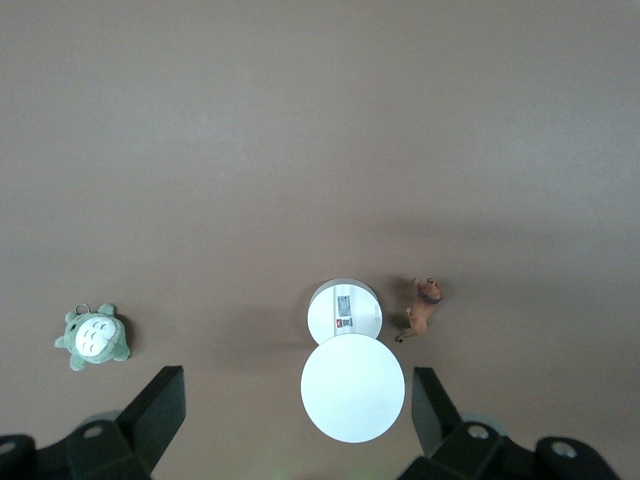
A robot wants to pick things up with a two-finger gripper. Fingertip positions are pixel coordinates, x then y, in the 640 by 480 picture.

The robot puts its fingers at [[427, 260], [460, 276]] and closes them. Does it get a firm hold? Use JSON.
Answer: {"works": false, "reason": "misses"}

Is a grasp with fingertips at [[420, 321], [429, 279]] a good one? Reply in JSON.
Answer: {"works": false, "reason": "too_narrow"}

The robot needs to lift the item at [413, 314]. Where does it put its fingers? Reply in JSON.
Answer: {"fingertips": [[409, 301], [439, 308]]}

